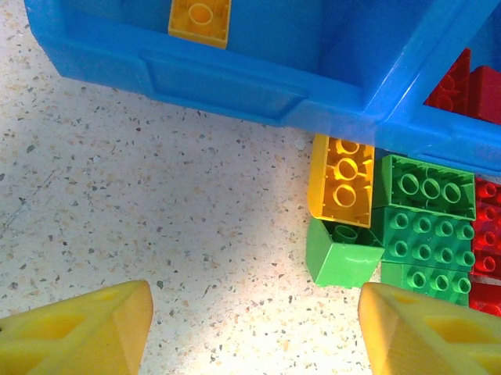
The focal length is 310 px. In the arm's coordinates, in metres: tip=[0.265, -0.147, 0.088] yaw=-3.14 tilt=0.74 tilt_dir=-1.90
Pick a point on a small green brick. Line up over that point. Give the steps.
Small green brick: pixel (449, 285)
Spot straight below the gripper: (214, 278)
Offset right in the image: about 0.136 m
Offset up in the image: about -0.004 m
Image right, in the arm's axes = (cos(yaw), sin(yaw)) = (cos(-3.14), sin(-3.14)) = (-1.000, -0.002)
Image up, in the arm's axes = (-sin(yaw), cos(yaw)) = (0.002, -1.000)
Move = offset right * image right + offset up * image up = 0.136 * (-1.000, -0.002) + (-0.004) * (0.002, -1.000) = (-0.136, 0.004) m
New position = tip + move = (0.265, -0.147) + (-0.136, 0.004) = (0.129, -0.143) m
Length of the move = sqrt((-0.136)^2 + 0.004^2) = 0.136 m
Lined up to begin with (within 0.02 m)? 0.136 >= 0.02, so no
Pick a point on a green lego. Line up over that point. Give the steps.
Green lego: pixel (343, 253)
Spot straight below the gripper: (214, 278)
Offset right in the image: about 0.061 m
Offset up in the image: about 0.014 m
Image right, in the arm's axes = (cos(yaw), sin(yaw)) = (cos(-3.14), sin(-3.14)) = (-1.000, -0.002)
Image up, in the arm's axes = (-sin(yaw), cos(yaw)) = (0.002, -1.000)
Move = offset right * image right + offset up * image up = 0.061 * (-1.000, -0.002) + 0.014 * (0.002, -1.000) = (-0.061, -0.014) m
New position = tip + move = (0.265, -0.147) + (-0.061, -0.014) = (0.204, -0.161) m
Length of the move = sqrt((-0.061)^2 + (-0.014)^2) = 0.063 m
Lined up to begin with (within 0.02 m)? 0.063 >= 0.02, so no
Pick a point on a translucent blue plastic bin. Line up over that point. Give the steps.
Translucent blue plastic bin: pixel (347, 69)
Spot straight below the gripper: (214, 278)
Offset right in the image: about 0.061 m
Offset up in the image: about 0.111 m
Image right, in the arm's axes = (cos(yaw), sin(yaw)) = (cos(-3.14), sin(-3.14)) = (-1.000, -0.002)
Image up, in the arm's axes = (-sin(yaw), cos(yaw)) = (0.002, -1.000)
Move = offset right * image right + offset up * image up = 0.061 * (-1.000, -0.002) + 0.111 * (0.002, -1.000) = (-0.061, -0.111) m
New position = tip + move = (0.265, -0.147) + (-0.061, -0.111) = (0.204, -0.258) m
Length of the move = sqrt((-0.061)^2 + (-0.111)^2) = 0.127 m
Lined up to begin with (within 0.02 m)? 0.127 >= 0.02, so no
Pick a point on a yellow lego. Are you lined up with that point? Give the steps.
Yellow lego: pixel (341, 169)
Spot straight below the gripper: (214, 278)
Offset right in the image: about 0.067 m
Offset up in the image: about 0.061 m
Image right, in the arm's axes = (cos(yaw), sin(yaw)) = (cos(-3.14), sin(-3.14)) = (-1.000, -0.002)
Image up, in the arm's axes = (-sin(yaw), cos(yaw)) = (0.002, -1.000)
Move = offset right * image right + offset up * image up = 0.067 * (-1.000, -0.002) + 0.061 * (0.002, -1.000) = (-0.067, -0.061) m
New position = tip + move = (0.265, -0.147) + (-0.067, -0.061) = (0.198, -0.208) m
Length of the move = sqrt((-0.067)^2 + (-0.061)^2) = 0.091 m
Lined up (within 0.02 m)? 0.091 >= 0.02, so no
